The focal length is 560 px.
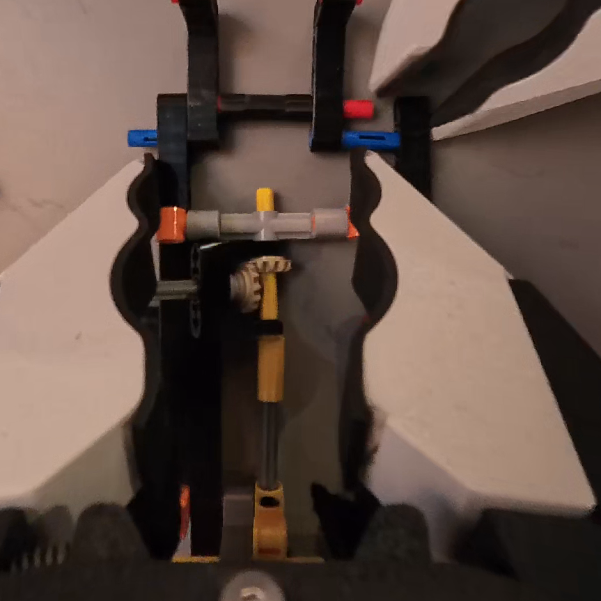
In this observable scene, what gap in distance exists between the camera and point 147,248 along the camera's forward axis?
0.338 feet

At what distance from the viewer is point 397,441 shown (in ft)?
0.235

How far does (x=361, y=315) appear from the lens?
15.8cm

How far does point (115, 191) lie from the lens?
0.110 m

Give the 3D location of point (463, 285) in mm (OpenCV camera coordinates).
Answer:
(26, -4, 94)

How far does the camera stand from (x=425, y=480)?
0.070 metres

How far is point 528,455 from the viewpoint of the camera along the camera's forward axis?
72 mm

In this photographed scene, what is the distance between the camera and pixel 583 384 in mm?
80

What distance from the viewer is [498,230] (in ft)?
0.511

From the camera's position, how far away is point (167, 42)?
0.143 m
